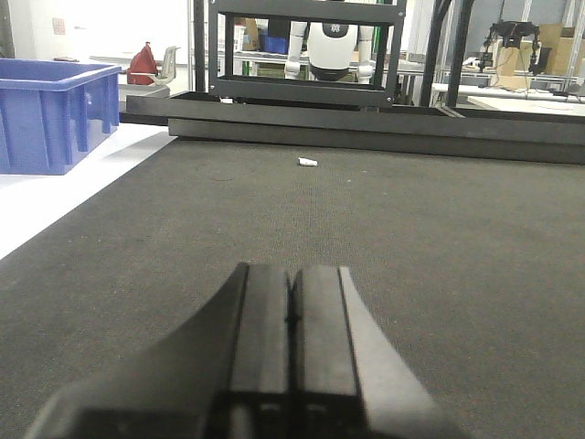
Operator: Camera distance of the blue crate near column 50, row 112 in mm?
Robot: Looks like 739 mm.
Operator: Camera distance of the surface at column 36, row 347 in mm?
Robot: Looks like 316 mm.
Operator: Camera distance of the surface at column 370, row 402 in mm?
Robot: Looks like 68 mm.
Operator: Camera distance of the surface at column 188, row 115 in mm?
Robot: Looks like 937 mm.
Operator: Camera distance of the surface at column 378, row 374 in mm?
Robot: Looks like 76 mm.
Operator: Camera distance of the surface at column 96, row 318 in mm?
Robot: Looks like 353 mm.
